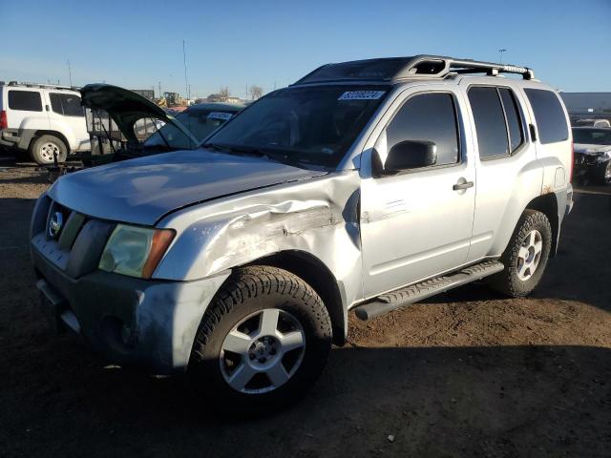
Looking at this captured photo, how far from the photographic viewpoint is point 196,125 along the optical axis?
25.5ft

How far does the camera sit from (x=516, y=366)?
339 cm

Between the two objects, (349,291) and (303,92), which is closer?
(349,291)

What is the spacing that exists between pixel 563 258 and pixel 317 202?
15.4 feet

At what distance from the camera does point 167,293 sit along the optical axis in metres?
2.17

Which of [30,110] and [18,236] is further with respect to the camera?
[30,110]

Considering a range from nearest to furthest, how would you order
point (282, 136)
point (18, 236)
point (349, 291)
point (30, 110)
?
point (349, 291) < point (282, 136) < point (18, 236) < point (30, 110)

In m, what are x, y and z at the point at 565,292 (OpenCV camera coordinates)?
(2.64, 0.64, 4.88)

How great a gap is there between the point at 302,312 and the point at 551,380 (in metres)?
1.83

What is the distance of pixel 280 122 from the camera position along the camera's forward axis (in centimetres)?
359

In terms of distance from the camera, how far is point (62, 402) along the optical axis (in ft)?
9.26

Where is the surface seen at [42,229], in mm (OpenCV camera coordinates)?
(-1651, 3, 3018)

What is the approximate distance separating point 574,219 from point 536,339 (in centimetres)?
568

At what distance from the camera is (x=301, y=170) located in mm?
2867

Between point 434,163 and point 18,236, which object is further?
point 18,236

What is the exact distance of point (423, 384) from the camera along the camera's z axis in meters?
3.14

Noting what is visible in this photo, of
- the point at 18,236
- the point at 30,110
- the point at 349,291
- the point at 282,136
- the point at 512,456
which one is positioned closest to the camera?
the point at 512,456

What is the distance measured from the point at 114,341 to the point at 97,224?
22.7 inches

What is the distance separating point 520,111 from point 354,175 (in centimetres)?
222

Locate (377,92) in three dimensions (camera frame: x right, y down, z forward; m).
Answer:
(0.49, -0.93, 3.27)

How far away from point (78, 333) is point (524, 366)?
9.48 feet

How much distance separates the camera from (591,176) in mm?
12172

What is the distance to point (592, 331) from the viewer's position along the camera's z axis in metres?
3.95
